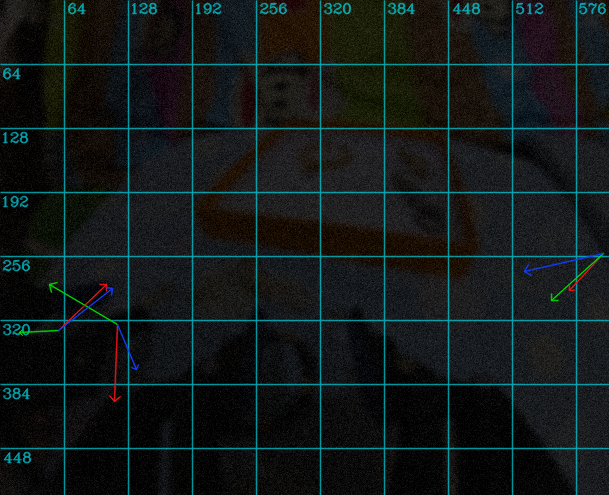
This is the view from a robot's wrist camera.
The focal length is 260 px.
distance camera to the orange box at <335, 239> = 17cm.
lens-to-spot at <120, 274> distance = 20cm.
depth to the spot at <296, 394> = 12cm.
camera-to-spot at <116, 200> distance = 31cm.
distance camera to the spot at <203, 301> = 17cm.
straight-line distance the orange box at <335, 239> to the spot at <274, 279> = 5cm.
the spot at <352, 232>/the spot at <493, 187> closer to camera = The spot at <352, 232>.
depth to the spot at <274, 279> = 17cm.
